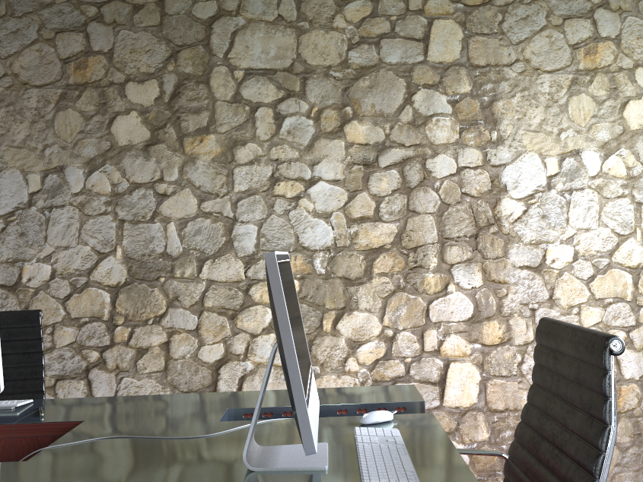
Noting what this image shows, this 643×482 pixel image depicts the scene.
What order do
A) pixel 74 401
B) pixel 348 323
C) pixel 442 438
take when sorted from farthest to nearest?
pixel 348 323 → pixel 74 401 → pixel 442 438

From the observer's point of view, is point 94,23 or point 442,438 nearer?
point 442,438

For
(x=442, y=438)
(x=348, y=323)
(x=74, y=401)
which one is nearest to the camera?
(x=442, y=438)

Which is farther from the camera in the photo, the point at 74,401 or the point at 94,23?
the point at 94,23

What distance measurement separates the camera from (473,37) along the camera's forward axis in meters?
3.26

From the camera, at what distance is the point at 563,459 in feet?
4.84

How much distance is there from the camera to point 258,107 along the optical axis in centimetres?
326

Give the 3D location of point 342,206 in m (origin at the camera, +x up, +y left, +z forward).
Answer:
(0.17, -0.10, 3.26)

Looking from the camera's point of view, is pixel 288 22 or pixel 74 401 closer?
pixel 74 401

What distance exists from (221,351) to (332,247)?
0.72m

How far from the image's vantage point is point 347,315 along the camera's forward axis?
322cm

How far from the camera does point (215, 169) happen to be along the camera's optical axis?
10.7 ft

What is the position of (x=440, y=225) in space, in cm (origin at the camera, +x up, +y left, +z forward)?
(8, -58, 325)

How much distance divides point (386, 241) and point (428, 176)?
38cm

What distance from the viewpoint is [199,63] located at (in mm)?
3272

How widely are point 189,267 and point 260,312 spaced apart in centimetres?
40

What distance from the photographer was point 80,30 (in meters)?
3.28

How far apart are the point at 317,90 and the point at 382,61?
0.35 metres

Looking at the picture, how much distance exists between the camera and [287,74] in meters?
3.27

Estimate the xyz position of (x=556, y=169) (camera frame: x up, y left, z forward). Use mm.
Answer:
(347, -1149, 3246)

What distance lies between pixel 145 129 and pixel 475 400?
2.05 meters

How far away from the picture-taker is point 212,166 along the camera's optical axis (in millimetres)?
3258

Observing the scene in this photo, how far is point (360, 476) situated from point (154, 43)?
2493 mm
